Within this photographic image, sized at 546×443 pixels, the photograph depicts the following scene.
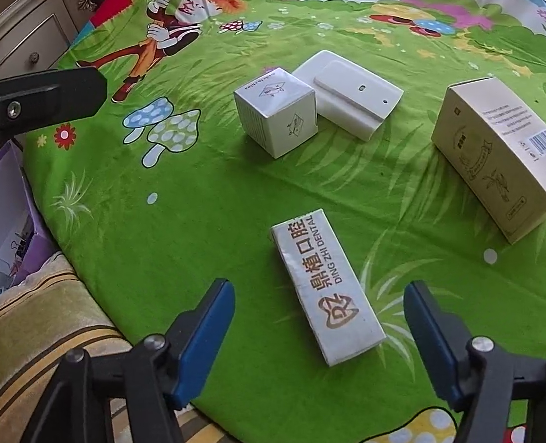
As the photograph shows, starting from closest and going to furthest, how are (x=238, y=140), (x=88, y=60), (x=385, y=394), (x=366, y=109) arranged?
(x=385, y=394) < (x=366, y=109) < (x=238, y=140) < (x=88, y=60)

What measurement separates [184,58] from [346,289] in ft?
1.04

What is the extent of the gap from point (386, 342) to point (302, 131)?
14.4 centimetres

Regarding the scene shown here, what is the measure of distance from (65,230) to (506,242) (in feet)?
1.09

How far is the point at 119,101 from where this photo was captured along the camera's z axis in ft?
0.96

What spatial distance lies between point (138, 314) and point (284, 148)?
0.482 feet

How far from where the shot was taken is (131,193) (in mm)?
217

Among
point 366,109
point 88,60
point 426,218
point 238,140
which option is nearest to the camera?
point 426,218

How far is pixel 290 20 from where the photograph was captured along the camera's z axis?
316 mm

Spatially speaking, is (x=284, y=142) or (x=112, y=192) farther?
(x=112, y=192)

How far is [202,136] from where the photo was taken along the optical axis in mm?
229

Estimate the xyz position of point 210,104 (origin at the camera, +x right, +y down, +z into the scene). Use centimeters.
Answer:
(-5.7, -10.2, 24.7)

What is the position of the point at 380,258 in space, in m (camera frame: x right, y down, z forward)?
(0.059, 0.021, 0.159)

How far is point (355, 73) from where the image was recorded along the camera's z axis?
0.21 meters

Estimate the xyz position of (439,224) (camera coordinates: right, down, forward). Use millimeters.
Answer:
(99, 3, 160)

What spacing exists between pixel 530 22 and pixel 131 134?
1.738 feet

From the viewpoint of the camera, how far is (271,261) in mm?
172

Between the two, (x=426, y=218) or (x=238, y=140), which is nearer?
(x=426, y=218)

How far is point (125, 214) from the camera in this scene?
20.8 cm

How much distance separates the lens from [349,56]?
0.842 feet

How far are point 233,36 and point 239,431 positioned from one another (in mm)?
384

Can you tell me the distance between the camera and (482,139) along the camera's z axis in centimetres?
13.6

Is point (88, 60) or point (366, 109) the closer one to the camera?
point (366, 109)
